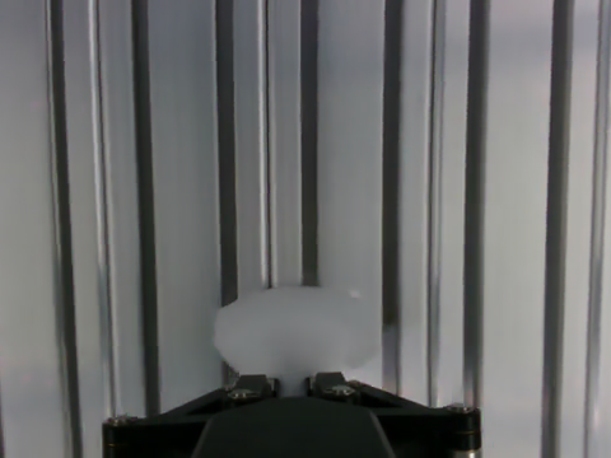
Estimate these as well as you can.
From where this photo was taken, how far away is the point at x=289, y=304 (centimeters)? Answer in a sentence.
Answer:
The point at x=289, y=304 has a depth from the camera of 26.3 cm.
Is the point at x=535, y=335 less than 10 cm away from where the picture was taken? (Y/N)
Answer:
N.
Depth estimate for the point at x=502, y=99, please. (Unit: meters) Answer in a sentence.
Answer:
The depth of the point at x=502, y=99 is 0.276 m.
